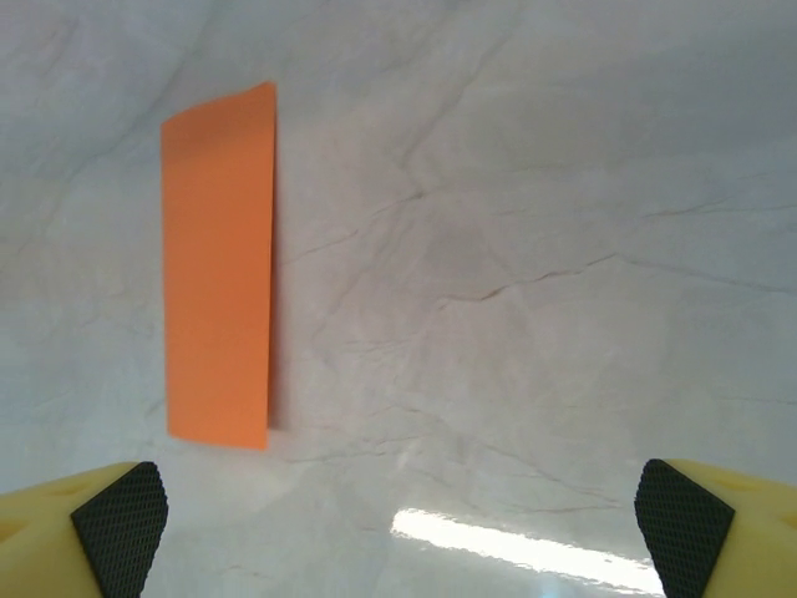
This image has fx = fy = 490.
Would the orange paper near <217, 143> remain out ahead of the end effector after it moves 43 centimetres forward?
nope
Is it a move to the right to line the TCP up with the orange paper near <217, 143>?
nope
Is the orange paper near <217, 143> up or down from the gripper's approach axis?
up
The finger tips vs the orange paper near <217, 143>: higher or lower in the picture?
lower
